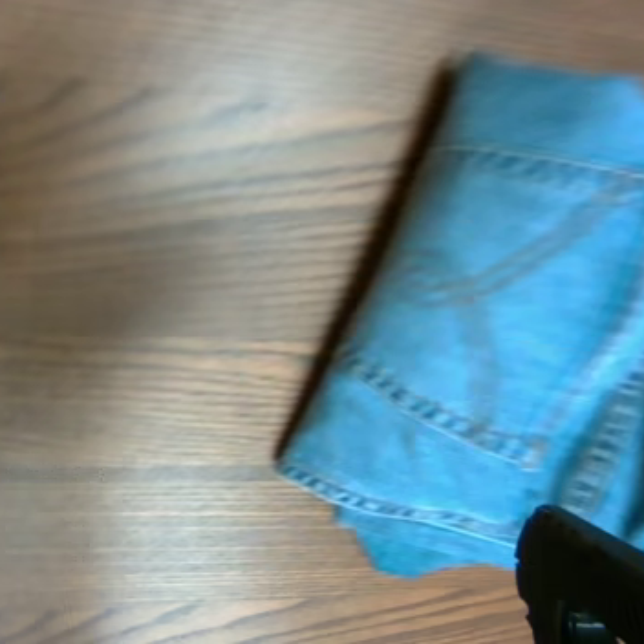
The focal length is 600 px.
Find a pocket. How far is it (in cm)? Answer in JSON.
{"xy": [515, 299], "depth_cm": 26.4}
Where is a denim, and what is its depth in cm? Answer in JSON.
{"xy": [579, 335], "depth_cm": 26.8}
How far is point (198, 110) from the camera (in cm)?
27.5
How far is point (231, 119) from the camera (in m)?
0.279
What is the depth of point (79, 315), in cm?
29.2
